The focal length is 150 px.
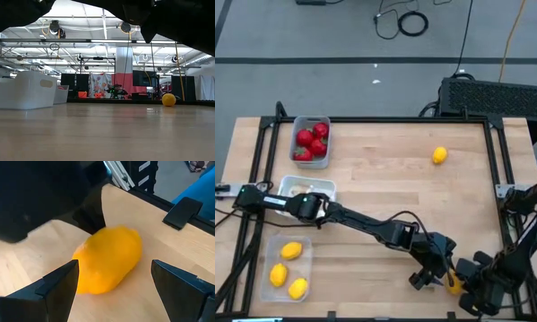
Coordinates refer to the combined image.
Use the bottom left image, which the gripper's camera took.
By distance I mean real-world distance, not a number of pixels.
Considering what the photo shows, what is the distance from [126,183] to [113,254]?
0.517 feet

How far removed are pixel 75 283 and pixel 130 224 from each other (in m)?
0.121

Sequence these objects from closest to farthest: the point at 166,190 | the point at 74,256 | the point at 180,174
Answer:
the point at 74,256 < the point at 166,190 < the point at 180,174

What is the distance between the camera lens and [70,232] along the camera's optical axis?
0.198 meters

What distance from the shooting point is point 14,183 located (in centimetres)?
4.4

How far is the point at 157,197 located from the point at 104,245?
136 millimetres

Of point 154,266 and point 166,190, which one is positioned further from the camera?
point 166,190

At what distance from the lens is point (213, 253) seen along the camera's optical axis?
0.503 feet

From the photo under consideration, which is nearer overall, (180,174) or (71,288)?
(71,288)

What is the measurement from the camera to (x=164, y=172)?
1.538 meters

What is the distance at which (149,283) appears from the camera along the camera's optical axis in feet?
0.473

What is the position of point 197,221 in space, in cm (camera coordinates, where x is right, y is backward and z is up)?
(10.9, -17.8, 2.4)

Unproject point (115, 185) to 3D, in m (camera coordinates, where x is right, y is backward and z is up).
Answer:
(0.014, -0.247, 0.095)

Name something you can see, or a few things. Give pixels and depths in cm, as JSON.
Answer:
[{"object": "lemon", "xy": [107, 266], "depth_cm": 11.7}]

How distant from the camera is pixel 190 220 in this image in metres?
0.181

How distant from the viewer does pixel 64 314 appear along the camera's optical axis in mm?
76

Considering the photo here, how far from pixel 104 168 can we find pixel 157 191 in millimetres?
1417

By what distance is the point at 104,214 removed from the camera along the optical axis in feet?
0.687
